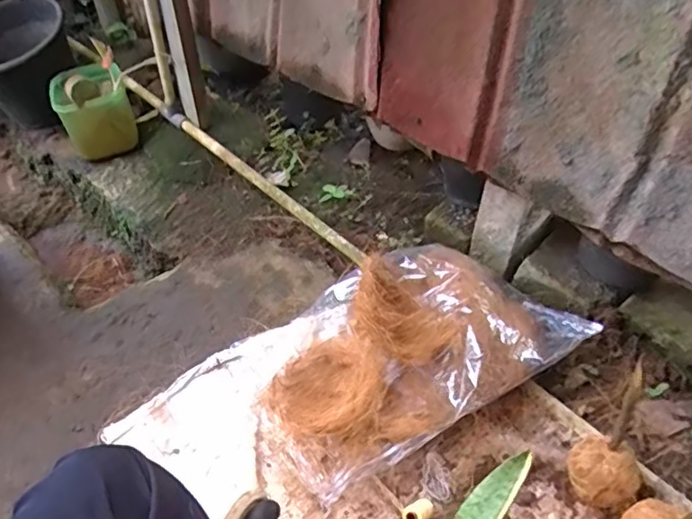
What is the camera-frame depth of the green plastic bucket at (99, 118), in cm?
130.0
